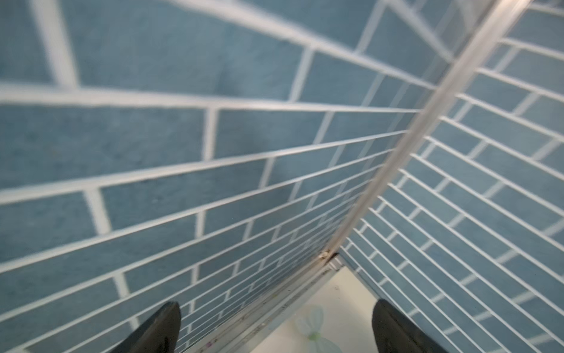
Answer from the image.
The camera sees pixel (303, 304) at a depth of 0.480m.
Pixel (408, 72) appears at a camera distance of 0.283m.
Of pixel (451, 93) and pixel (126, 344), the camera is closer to pixel (126, 344).
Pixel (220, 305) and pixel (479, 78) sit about 0.565m from each other.
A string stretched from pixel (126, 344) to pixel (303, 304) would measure 0.487m.
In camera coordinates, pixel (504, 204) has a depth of 0.361m.
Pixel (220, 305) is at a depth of 0.348m.
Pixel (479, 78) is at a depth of 0.345m.
